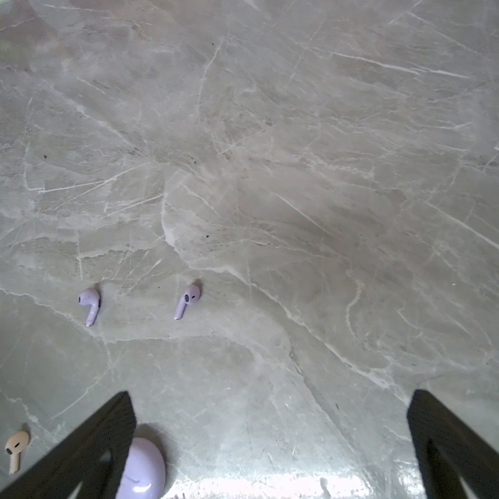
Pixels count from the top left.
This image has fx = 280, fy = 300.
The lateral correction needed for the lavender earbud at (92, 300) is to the left.
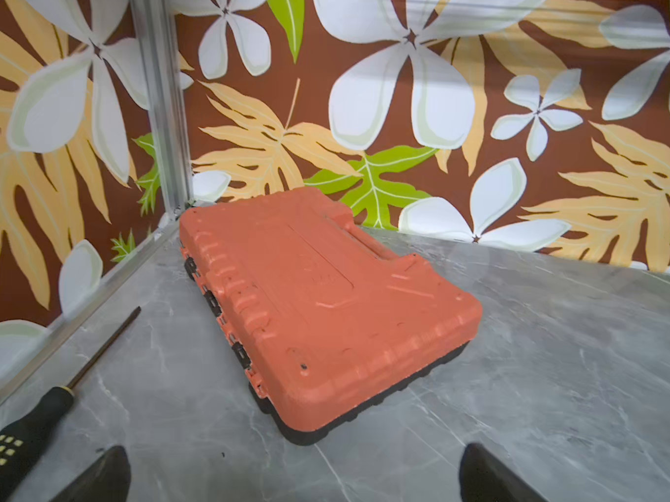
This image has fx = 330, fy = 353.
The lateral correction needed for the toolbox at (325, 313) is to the right.
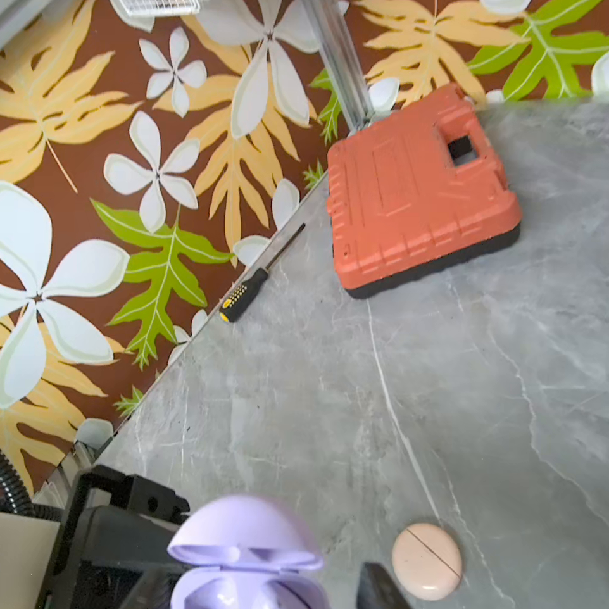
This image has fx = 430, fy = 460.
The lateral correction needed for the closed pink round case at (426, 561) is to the right.
